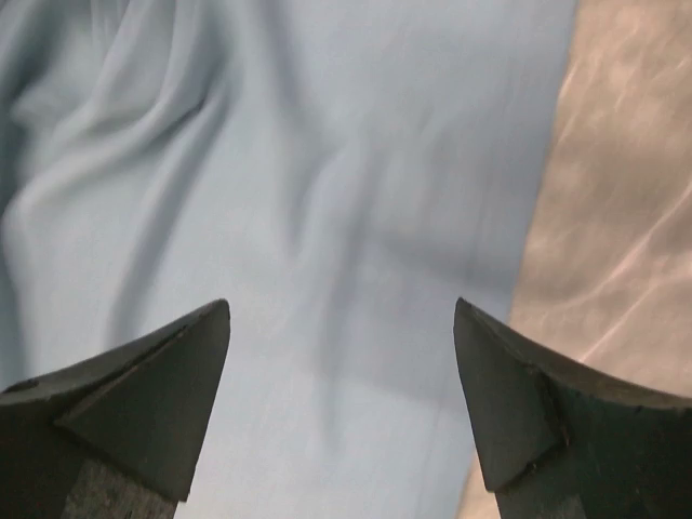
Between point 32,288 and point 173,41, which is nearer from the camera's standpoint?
point 173,41

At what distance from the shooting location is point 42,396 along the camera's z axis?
0.218 feet

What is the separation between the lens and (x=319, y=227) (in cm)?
21.3

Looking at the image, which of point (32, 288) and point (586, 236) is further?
point (32, 288)

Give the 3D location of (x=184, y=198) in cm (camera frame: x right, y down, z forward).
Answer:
(-8.7, -3.0, 21.6)

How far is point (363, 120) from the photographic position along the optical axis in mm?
196

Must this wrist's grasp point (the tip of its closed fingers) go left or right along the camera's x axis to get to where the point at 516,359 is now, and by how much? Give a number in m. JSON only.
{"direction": "right", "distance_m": 0.040}

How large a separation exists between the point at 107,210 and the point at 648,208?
26.7cm

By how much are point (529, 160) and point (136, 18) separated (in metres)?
0.19

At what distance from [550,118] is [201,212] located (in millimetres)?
173

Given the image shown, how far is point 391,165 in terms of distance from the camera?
20.0 centimetres

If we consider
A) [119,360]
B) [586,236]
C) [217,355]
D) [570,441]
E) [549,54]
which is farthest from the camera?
[586,236]

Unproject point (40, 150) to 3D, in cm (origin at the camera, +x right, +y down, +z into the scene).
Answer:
(-16.3, -5.5, 21.7)

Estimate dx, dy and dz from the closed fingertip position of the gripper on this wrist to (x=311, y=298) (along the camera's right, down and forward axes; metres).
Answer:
(-0.017, 0.003, 0.076)

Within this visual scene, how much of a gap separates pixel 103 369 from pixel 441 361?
176mm

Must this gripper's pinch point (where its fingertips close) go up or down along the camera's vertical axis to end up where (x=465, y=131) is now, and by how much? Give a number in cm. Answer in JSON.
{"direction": "up", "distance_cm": 7.6}

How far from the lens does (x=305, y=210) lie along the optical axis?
211mm

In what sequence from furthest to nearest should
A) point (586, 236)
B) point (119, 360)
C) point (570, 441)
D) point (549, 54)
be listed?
point (586, 236)
point (549, 54)
point (119, 360)
point (570, 441)

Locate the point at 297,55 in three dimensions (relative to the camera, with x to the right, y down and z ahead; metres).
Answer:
(-0.026, -0.091, 0.190)

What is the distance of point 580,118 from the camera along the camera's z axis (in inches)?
7.29

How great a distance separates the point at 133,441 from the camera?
86 millimetres

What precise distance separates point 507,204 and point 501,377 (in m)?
0.12

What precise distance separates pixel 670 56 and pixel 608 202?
0.207ft

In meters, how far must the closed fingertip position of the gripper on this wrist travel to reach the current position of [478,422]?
0.06

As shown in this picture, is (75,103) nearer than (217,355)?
No

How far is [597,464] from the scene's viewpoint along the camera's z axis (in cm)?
6.0

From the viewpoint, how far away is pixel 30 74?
206 millimetres
